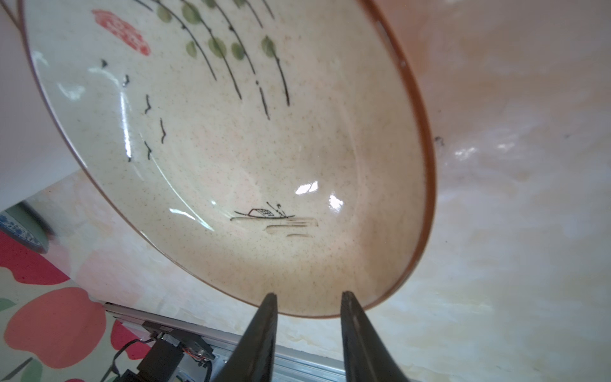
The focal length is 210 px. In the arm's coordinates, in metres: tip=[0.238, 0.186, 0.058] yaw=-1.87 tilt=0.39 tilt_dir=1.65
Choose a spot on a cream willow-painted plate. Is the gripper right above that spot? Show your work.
Cream willow-painted plate: pixel (240, 118)
Going straight down, the gripper lands at: (327, 243)
Error right in the picture ≈ -0.045 m
Error up in the picture ≈ 0.061 m
Picture right, in the arm's axes = (cos(yaw), sin(yaw)) = (cos(-1.87), sin(-1.87)) = (-0.295, -0.956)
Picture up, in the arm's axes = (-sin(yaw), cos(yaw)) = (0.956, -0.295)
Move = error right × picture right + error up × picture up = -0.045 × (-0.295, -0.956) + 0.061 × (0.956, -0.295) = (0.072, 0.025) m
Target = tip + move = (0.238, 0.186) + (0.072, 0.025) = (0.310, 0.211) m
Length of the move = √(0.072² + 0.025²) = 0.076 m
Lined up (within 0.02 m)? 0.076 ≥ 0.02, so no
